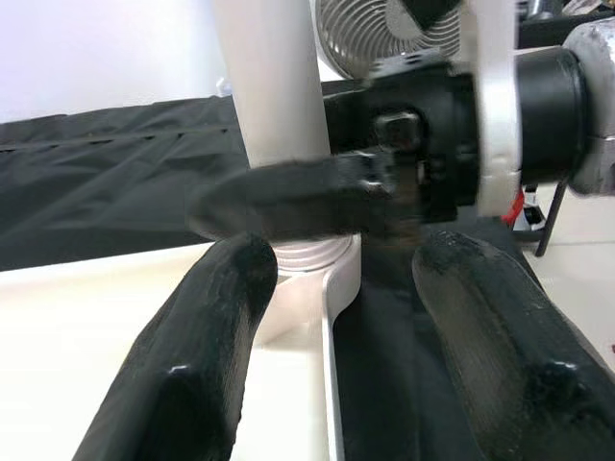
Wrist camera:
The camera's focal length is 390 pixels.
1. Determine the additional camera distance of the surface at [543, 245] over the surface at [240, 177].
0.848 m, approximately.
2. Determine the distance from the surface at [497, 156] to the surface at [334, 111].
About 0.069 m.
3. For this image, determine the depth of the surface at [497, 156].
Looks like 0.121 m.
